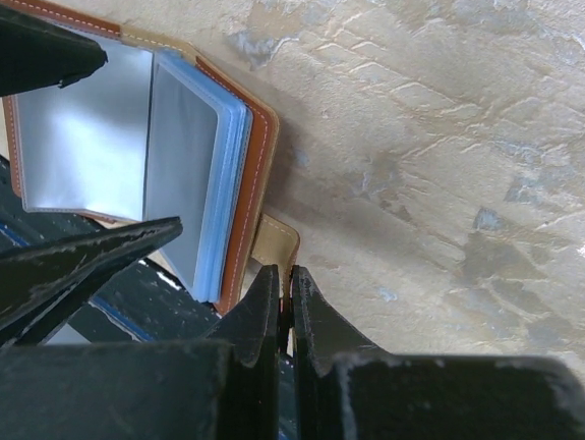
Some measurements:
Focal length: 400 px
What depth does the camera see pixel 417,271 at?
A. 16 cm B. 24 cm
-> A
Pixel 323,9 is further than pixel 125,347 by how much?
A. 11 cm B. 17 cm
-> A
need distance pixel 323,9 to pixel 306,62
A. 2 cm B. 9 cm C. 19 cm D. 4 cm
-> A
Find which of pixel 91,47 and pixel 271,303 lies farther from the camera.
A. pixel 91,47 B. pixel 271,303
-> A
Find the distance between pixel 306,62 and the camera.
A. 31 cm B. 15 cm C. 7 cm
-> B
